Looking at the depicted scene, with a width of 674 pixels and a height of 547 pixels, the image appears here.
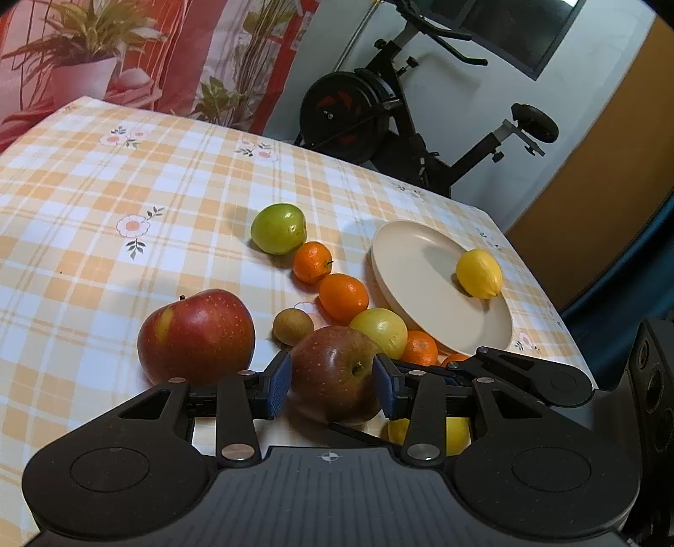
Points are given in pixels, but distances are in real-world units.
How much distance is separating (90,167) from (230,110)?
0.653 meters

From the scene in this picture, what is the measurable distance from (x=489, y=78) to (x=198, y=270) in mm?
1494

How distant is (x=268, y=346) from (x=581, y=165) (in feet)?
3.044

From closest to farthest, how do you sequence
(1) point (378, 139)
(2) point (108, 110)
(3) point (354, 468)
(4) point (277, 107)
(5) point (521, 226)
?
(3) point (354, 468) < (2) point (108, 110) < (5) point (521, 226) < (1) point (378, 139) < (4) point (277, 107)

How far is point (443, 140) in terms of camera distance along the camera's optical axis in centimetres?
132.0

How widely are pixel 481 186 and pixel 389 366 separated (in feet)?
4.800

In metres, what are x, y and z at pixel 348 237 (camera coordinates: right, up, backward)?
(0.021, 0.053, -0.347)

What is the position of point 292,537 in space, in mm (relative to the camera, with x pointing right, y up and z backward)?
(-6, -40, -38)

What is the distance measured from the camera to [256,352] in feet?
0.686

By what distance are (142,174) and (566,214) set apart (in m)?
0.981

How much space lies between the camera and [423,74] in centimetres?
123.2

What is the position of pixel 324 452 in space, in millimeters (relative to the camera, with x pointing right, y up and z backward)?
(-1, -36, -61)

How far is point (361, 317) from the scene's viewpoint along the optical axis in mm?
221

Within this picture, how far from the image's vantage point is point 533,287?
50.2 centimetres

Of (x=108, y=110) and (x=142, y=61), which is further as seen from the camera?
(x=142, y=61)

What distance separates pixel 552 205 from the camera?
2.373ft

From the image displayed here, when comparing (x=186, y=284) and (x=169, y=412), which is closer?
(x=169, y=412)

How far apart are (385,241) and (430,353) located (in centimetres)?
14.5

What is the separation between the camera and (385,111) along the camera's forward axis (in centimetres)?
114.7

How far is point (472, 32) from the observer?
3.511ft

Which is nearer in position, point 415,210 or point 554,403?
point 554,403

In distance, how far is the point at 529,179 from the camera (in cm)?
116.6

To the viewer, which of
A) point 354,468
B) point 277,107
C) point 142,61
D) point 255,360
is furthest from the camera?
point 277,107
